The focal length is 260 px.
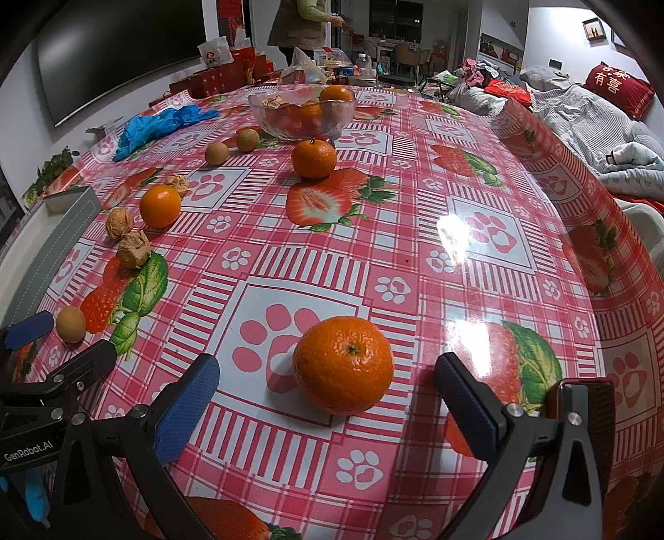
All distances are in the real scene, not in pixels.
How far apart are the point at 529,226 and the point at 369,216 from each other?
15.7 centimetres

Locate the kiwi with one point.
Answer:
(71, 324)

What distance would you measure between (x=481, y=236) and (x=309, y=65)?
28.91 inches

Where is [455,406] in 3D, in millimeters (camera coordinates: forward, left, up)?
(82, -51, -48)

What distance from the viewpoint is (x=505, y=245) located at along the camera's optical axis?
0.16 meters

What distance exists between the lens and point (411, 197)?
190 mm

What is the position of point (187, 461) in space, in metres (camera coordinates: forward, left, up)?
(0.084, 0.063, -0.082)

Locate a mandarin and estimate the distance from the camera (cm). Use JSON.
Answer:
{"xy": [343, 364], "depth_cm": 8.2}

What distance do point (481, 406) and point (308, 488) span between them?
7.5cm

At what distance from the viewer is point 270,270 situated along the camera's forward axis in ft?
0.48

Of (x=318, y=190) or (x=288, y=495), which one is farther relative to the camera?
(x=318, y=190)

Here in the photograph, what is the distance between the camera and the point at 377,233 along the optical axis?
0.544 ft

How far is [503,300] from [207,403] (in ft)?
0.56

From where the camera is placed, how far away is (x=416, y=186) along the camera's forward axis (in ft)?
0.66

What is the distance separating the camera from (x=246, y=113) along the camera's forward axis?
1.146 feet

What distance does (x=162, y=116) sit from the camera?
0.33 metres

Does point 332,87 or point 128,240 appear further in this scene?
point 332,87

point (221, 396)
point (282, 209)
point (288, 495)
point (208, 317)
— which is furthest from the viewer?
point (282, 209)

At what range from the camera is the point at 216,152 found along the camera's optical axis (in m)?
0.22
